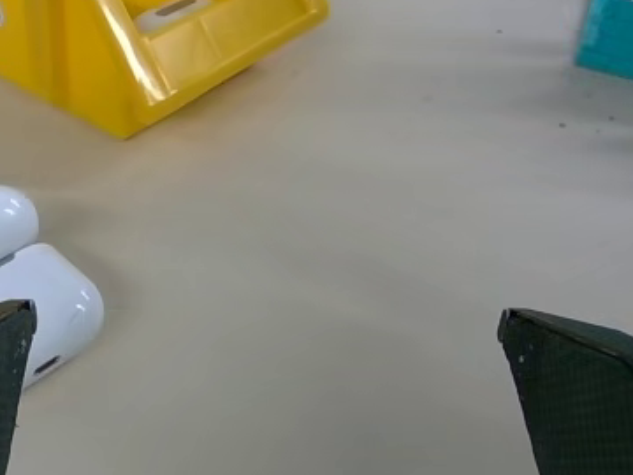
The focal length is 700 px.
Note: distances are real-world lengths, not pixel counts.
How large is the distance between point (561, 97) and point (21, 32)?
248mm

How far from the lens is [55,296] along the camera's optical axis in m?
0.192

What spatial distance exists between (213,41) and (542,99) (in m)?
0.161

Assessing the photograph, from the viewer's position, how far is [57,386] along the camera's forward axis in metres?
0.186

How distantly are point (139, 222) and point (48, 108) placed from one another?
0.286 ft

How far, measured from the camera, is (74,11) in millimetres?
257

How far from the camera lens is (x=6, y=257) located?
210mm

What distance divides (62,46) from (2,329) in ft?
0.708

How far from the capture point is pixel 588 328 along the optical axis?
3.74 inches

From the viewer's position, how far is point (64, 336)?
0.615 ft

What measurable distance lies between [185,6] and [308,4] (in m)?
0.061

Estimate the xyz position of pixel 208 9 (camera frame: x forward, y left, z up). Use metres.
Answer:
(0.284, 0.044, 0.092)

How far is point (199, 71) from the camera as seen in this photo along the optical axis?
10.91 inches

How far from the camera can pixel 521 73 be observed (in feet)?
1.206

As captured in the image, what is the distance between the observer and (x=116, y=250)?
0.236m

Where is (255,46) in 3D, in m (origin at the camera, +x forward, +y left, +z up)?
(0.304, 0.027, 0.082)

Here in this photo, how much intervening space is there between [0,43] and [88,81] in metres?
0.053

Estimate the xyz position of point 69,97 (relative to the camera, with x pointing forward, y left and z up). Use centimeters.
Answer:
(28.8, 10.4, 5.9)
